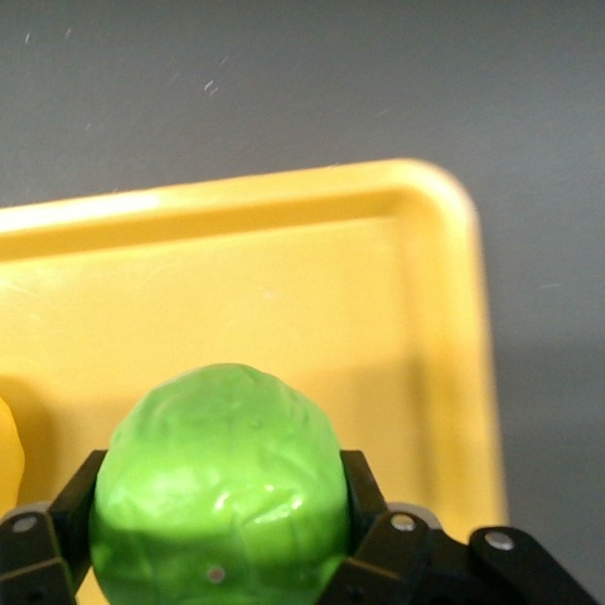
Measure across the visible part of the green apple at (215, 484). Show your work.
Physical span ≈ 6.4 cm
Edge pixels: (96, 484), (345, 484)
Span in the image = 345 - 96 = 249 px
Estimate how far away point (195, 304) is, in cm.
26.7
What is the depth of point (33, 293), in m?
0.270
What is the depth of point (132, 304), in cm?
26.8
